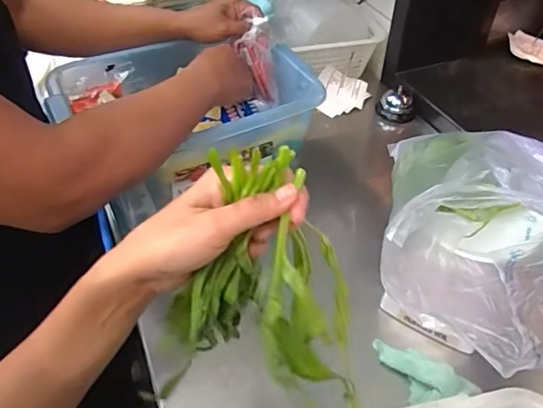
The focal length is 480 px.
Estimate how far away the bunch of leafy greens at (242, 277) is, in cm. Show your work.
Edges: (283, 145), (283, 384)
Physical size ≈ 16.2 cm
Size in pixels = 384 − 145 = 239 px
Distance = focal length × physical size ÷ size in pixels = 480 × 16.2 ÷ 239 = 32.5 cm
